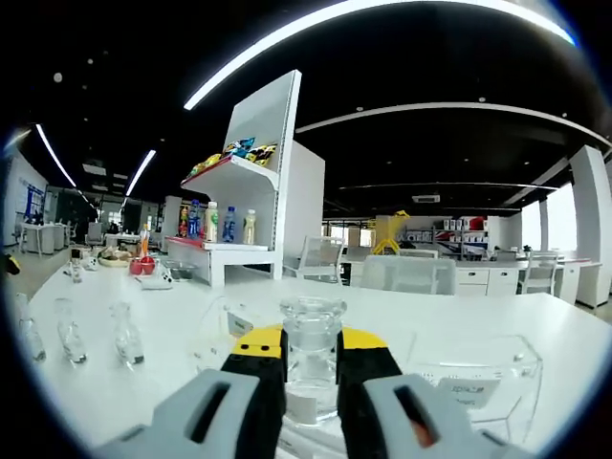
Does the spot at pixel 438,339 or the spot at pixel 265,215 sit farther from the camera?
the spot at pixel 265,215

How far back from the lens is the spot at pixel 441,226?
Roughly 5794 millimetres.

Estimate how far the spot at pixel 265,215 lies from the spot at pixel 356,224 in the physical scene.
~4707 millimetres

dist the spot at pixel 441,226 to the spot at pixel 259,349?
roughly 7158 millimetres

